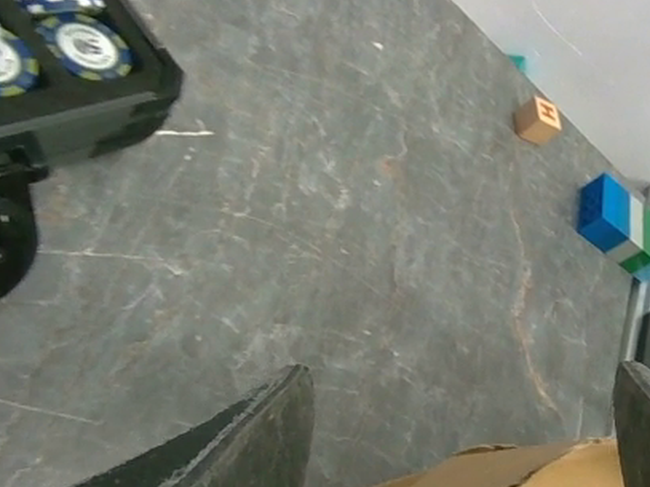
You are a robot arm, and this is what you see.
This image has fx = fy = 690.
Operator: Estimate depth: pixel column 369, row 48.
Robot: 583mm
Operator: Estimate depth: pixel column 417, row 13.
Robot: 647mm
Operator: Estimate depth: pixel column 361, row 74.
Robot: 563mm
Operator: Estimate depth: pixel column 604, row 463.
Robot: 223mm
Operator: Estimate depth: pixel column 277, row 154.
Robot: 478mm
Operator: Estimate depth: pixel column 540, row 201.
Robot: 613mm
